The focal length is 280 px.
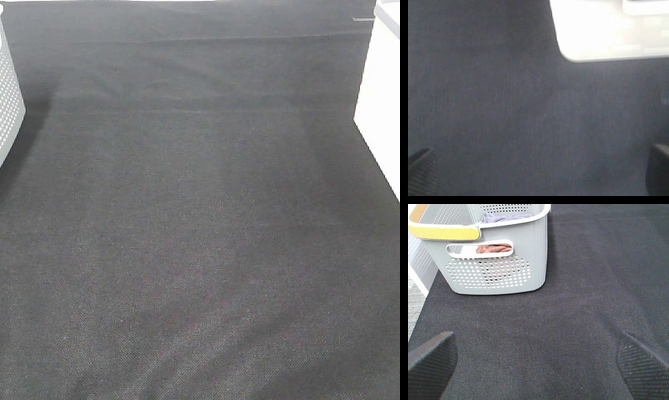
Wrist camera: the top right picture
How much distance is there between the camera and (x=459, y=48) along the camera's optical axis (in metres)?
0.48

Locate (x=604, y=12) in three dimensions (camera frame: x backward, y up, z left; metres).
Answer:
(-0.295, 0.091, -0.071)

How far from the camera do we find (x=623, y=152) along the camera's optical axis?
0.40 metres

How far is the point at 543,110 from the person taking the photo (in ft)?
1.43

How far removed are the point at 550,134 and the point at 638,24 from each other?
7.84 inches

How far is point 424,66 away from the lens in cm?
48.0

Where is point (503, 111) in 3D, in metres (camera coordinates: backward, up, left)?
(-0.442, -0.021, 0.057)

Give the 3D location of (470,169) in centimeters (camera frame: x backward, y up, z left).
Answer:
(-41.9, -10.7, 10.2)

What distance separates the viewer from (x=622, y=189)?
38.7 centimetres

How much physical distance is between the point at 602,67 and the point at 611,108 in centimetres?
6.9

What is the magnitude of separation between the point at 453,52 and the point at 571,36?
22.7 centimetres

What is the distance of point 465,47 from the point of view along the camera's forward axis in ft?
1.59

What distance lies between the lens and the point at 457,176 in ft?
1.37

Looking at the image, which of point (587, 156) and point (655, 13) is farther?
point (587, 156)

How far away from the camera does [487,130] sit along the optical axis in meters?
0.43

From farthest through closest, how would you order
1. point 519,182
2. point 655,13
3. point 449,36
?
point 449,36, point 519,182, point 655,13

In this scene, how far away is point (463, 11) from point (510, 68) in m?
0.15

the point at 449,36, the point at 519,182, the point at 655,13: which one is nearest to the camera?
the point at 655,13

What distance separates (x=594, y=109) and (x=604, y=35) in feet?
0.40

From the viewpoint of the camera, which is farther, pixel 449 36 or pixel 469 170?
pixel 449 36

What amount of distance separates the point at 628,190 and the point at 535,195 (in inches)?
5.07

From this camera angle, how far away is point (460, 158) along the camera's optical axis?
0.42 metres

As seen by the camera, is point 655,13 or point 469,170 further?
point 469,170
